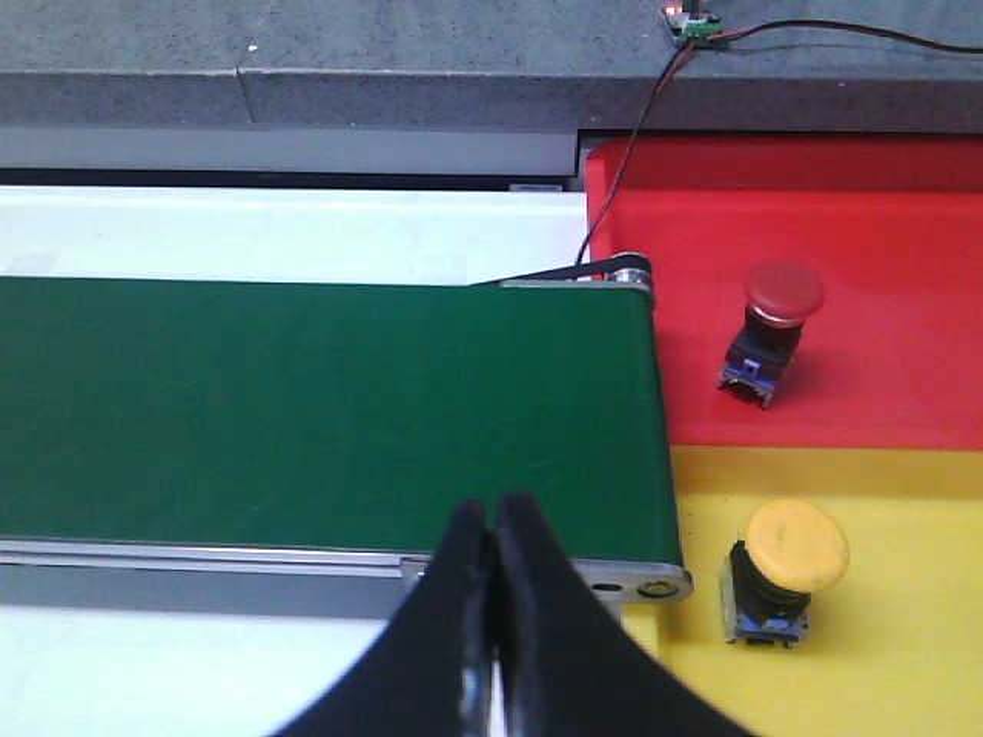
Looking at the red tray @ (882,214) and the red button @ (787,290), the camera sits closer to the red button.
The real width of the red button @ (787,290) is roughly 36 mm.
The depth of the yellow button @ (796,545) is 290 mm.
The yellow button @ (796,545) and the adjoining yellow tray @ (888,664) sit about 94 mm from each other.
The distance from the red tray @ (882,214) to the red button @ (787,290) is 207 mm.
